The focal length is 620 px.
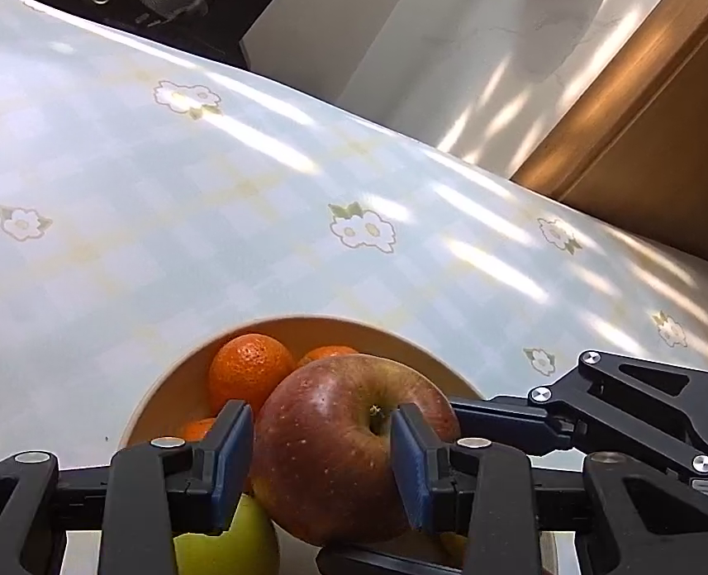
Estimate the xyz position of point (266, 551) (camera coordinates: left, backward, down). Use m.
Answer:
(0.026, -0.175, 0.081)

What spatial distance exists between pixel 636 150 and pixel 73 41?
487mm

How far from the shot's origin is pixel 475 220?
438 mm

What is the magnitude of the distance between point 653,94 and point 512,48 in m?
0.251

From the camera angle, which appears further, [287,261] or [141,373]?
[287,261]

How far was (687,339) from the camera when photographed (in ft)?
1.637

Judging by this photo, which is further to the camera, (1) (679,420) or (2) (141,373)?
(2) (141,373)

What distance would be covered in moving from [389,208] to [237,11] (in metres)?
0.452

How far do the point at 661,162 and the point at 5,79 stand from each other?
56.2 cm

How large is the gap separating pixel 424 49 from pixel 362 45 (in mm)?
232

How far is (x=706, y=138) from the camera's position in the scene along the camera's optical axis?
1.713 ft

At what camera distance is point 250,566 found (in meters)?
0.168

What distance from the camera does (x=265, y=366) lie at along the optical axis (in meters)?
0.229

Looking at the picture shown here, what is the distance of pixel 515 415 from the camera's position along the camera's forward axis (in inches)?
7.82

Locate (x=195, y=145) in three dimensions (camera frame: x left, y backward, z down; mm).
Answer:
(92, -342, -82)

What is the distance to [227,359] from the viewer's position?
227 mm

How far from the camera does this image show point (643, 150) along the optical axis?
0.530 meters

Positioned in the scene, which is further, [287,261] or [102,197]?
[287,261]

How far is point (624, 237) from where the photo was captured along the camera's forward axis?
1.822 feet

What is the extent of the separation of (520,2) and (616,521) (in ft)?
2.450

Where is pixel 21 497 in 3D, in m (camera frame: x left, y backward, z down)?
(0.048, -0.076, 0.031)

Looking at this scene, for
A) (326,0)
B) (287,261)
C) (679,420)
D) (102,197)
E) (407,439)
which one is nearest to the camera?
(407,439)

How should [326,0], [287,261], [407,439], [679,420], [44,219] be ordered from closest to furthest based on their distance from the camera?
1. [407,439]
2. [679,420]
3. [44,219]
4. [287,261]
5. [326,0]
